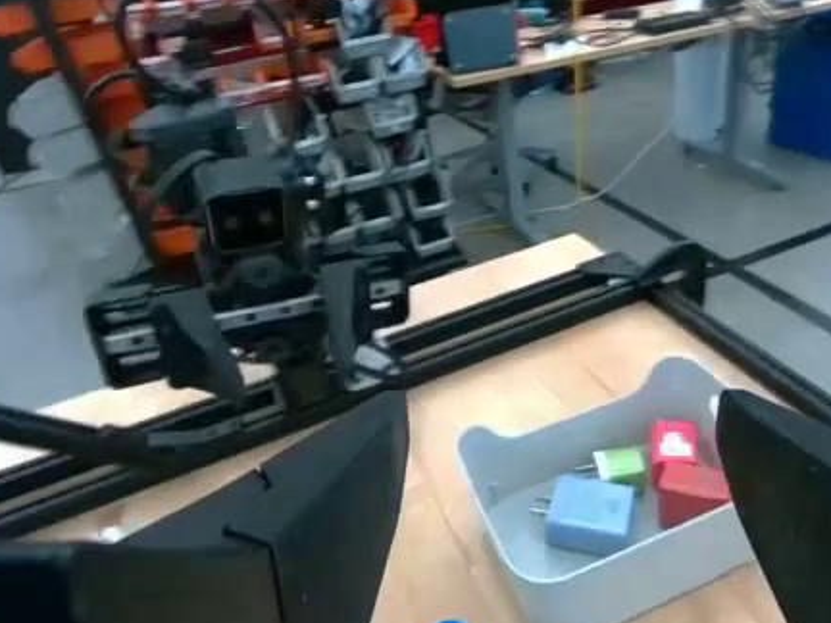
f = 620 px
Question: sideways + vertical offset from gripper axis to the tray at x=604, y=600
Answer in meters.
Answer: 0.05 right and 0.23 down

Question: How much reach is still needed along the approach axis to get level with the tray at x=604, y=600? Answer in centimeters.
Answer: 18

